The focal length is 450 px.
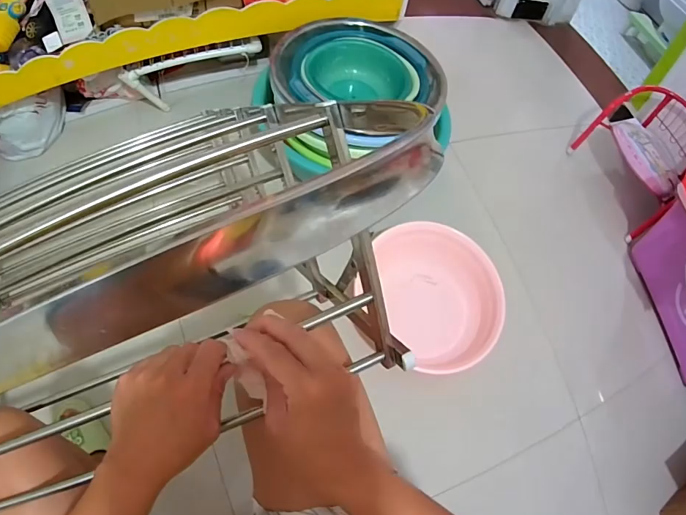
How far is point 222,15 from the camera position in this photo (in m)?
0.92

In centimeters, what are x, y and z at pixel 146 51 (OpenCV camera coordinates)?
(-44.9, -50.1, 91.9)

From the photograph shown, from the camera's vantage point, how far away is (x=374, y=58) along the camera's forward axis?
946mm

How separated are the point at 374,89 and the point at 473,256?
1.426ft

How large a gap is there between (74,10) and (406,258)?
36.76 inches

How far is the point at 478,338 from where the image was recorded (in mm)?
946

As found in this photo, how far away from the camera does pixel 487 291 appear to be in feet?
3.09

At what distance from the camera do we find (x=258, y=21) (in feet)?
3.21

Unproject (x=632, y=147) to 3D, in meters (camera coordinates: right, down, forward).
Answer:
(0.898, -0.342, 1.146)

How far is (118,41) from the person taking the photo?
0.84m

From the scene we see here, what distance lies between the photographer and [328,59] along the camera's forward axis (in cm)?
93.0

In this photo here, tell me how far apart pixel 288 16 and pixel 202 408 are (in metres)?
0.99

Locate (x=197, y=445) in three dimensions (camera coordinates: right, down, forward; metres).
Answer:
(-0.104, 0.138, 0.297)

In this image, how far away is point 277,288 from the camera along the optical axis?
37.88 inches

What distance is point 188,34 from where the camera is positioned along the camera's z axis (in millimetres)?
919

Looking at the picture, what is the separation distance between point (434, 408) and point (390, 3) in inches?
39.72
